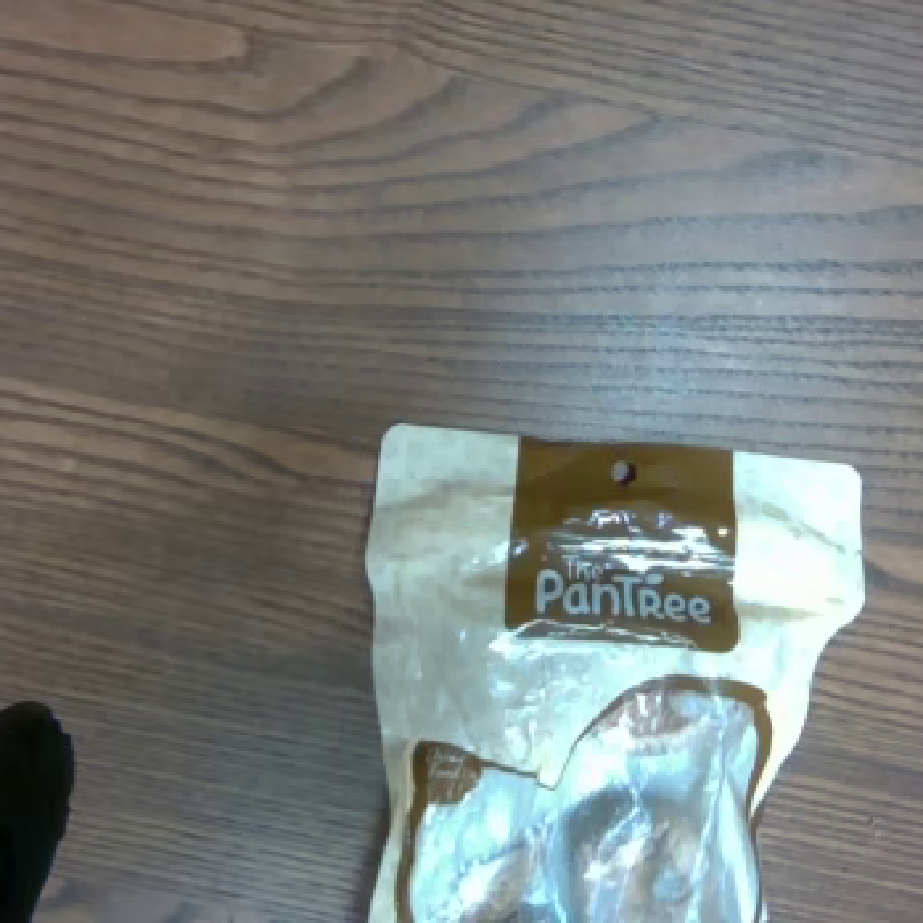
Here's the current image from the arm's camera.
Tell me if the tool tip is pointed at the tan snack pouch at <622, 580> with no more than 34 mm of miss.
no
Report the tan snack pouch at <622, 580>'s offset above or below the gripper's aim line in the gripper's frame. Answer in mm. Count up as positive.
-78
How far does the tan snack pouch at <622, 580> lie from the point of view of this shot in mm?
260
